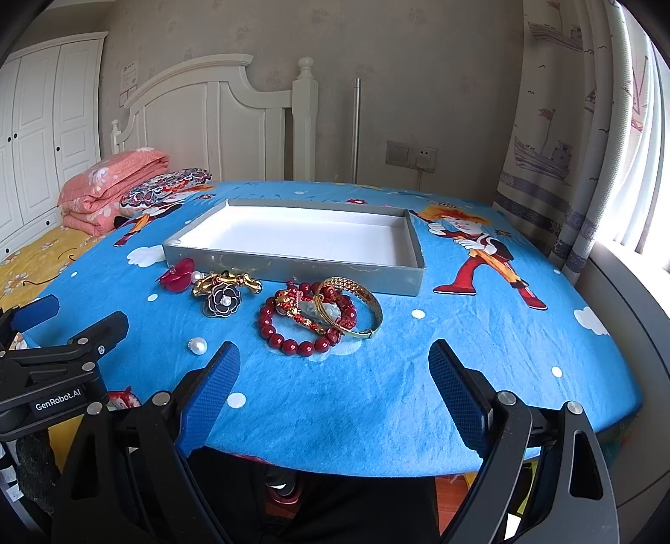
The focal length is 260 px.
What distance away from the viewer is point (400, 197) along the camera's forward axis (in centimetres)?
55.6

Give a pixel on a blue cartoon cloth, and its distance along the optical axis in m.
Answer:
(483, 348), 0.194 m

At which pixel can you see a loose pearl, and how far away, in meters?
[199, 346], 0.177 meters

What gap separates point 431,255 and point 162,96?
4.922 feet

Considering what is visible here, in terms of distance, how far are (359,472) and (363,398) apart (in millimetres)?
52

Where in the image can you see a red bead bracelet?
[291, 333]

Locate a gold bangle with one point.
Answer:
(355, 305)

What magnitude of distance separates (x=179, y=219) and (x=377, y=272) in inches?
15.41

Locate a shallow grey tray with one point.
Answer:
(291, 269)

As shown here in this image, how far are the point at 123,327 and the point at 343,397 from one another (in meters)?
0.155

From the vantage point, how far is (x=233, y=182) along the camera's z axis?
1.973 feet

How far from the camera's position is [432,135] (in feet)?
2.548

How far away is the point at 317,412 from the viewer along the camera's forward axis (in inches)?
5.87

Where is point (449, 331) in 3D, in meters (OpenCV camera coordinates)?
(0.102, 0.052, 0.214)

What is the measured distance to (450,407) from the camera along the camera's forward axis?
84mm

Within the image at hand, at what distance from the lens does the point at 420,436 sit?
13.4 cm

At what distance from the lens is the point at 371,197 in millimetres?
541

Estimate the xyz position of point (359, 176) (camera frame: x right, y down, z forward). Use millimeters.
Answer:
(90, -356, 936)

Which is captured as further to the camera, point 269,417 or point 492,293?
point 492,293

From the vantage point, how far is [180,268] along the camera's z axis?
243mm

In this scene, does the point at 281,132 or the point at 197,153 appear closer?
the point at 281,132

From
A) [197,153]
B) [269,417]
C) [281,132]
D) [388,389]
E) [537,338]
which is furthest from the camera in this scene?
[197,153]
